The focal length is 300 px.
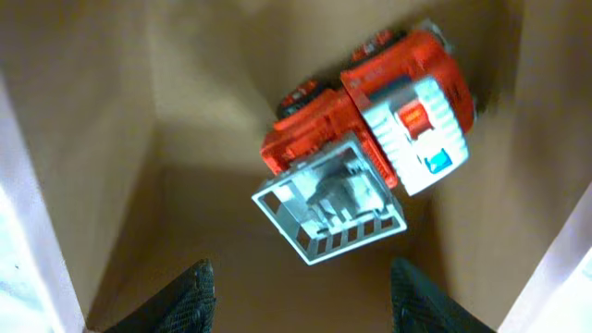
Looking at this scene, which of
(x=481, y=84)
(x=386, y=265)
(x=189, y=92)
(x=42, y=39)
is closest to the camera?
(x=42, y=39)

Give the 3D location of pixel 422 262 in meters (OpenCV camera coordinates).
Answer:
(0.084, 0.063, 0.195)

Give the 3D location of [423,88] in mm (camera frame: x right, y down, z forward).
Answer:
(47, -28, 108)

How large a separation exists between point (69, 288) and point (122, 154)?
0.220ft

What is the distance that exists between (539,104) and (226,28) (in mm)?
149

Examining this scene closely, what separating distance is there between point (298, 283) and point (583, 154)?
14.9 centimetres

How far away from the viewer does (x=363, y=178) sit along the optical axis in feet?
0.336

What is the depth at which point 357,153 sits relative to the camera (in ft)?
0.322

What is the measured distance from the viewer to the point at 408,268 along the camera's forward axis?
8.3 cm

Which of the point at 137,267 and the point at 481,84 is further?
the point at 137,267

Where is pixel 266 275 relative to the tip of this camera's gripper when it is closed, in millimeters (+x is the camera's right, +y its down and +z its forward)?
(-17, 34, 95)

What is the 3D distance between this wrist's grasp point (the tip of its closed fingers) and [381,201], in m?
0.039

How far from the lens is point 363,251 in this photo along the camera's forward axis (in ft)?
0.712

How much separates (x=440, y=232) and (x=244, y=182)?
0.127 metres

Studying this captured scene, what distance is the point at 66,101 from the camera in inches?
4.51

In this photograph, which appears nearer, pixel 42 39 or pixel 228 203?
pixel 42 39

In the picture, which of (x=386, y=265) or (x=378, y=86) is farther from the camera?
(x=386, y=265)

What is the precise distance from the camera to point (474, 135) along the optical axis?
0.155 m

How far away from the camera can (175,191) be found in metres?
0.211

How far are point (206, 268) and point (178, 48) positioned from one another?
0.131 m

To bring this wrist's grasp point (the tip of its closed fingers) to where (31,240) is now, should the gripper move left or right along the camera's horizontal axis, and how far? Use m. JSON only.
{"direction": "left", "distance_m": 0.099}

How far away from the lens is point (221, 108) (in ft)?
0.602

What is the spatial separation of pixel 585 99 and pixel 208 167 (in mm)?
185

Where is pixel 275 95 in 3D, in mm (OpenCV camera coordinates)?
(-11, -41, 177)

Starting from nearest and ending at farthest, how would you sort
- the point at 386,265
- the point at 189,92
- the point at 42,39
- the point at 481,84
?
the point at 42,39
the point at 481,84
the point at 189,92
the point at 386,265

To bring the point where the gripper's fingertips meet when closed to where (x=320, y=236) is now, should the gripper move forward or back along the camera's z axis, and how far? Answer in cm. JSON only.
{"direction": "forward", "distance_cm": 3.0}

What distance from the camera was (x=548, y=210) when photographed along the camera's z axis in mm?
102
